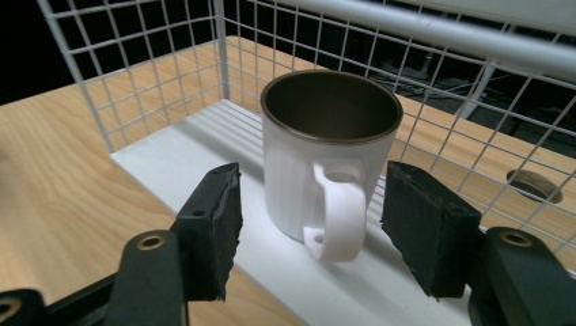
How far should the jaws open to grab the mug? approximately 7.2 centimeters
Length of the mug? approximately 12.7 centimeters
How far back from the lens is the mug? approximately 23.5 centimeters
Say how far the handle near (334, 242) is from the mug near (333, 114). approximately 11.8 centimeters
